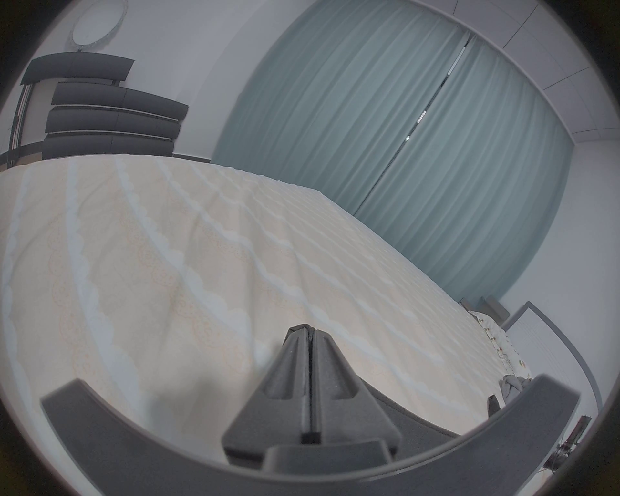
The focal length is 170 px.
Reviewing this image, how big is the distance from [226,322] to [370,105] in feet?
5.247

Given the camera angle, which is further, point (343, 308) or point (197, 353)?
point (343, 308)

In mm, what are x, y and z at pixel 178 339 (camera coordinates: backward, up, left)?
(-78, -55, 80)

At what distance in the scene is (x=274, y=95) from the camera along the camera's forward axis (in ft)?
4.079

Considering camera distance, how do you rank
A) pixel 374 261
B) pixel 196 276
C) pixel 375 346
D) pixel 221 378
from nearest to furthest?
pixel 221 378 → pixel 196 276 → pixel 375 346 → pixel 374 261

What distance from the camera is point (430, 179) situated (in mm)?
1024

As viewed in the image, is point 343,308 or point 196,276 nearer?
point 196,276

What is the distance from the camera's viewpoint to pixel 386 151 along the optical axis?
1.095m

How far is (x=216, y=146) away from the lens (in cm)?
159.9

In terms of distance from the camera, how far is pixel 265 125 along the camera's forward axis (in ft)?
4.489

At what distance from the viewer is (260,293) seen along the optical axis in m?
0.148

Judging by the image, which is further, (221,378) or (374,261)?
(374,261)

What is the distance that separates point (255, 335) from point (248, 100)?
2087 millimetres

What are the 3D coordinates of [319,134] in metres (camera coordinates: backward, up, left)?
(-1.237, 0.962, -0.087)

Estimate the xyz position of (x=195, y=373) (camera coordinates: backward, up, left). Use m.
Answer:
(-0.069, -0.070, 0.064)

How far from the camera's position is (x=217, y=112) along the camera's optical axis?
126.5 cm

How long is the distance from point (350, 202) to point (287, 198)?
94.2 cm

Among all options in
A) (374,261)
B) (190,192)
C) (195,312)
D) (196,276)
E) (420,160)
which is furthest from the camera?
(420,160)

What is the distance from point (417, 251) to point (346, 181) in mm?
802

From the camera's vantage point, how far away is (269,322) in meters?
0.127

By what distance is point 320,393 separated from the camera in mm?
48

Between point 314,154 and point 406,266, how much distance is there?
1.143 m

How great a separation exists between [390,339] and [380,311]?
5.2 centimetres
